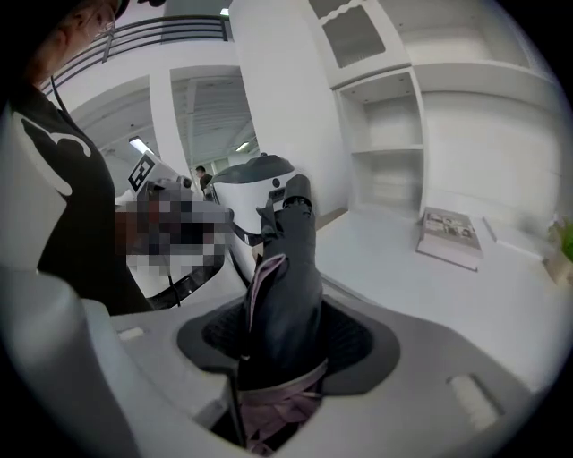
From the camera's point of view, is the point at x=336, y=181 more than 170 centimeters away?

Nope.

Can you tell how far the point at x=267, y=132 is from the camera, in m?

1.180 meters.

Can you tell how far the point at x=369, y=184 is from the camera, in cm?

62.2 centimeters.

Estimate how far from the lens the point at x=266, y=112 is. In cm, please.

105.3 centimeters.

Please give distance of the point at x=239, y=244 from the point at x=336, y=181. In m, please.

0.751 meters.

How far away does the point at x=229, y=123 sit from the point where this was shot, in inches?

116.8 inches.

